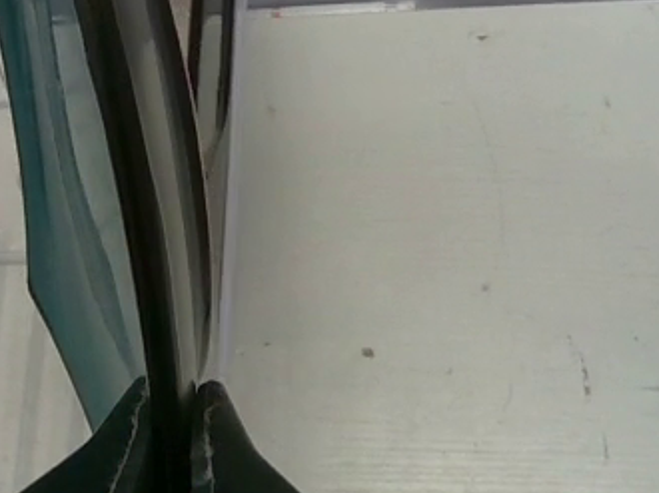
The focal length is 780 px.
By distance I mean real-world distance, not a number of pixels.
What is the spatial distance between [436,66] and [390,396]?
0.201 meters

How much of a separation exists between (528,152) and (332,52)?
0.132m

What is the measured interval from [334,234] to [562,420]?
157 millimetres

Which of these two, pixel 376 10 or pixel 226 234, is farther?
pixel 376 10

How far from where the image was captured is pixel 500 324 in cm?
43.7

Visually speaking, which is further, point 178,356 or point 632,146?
point 632,146

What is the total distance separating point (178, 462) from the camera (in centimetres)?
9.7

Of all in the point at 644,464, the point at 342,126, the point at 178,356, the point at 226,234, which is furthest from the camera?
the point at 342,126

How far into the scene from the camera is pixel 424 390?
42.5 cm

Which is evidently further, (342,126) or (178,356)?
(342,126)

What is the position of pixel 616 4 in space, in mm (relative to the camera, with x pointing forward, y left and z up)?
(501, -166, 141)

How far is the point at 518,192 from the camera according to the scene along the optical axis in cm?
46.3

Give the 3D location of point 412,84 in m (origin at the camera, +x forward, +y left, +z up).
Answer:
(0.489, -0.047, 0.096)

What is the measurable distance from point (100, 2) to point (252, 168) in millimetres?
375

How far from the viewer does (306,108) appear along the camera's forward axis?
48.6 cm

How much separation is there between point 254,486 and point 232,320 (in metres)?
0.353

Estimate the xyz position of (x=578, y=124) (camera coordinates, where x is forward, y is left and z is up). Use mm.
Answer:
(476, -139, 68)

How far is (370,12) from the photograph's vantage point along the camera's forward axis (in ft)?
1.659

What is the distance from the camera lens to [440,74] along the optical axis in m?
0.490

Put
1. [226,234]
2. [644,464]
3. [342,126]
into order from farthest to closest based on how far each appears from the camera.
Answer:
1. [342,126]
2. [226,234]
3. [644,464]

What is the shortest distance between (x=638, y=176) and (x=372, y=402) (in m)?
0.193

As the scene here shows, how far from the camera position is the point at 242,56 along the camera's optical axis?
49.9 cm

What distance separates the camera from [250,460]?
10.0cm
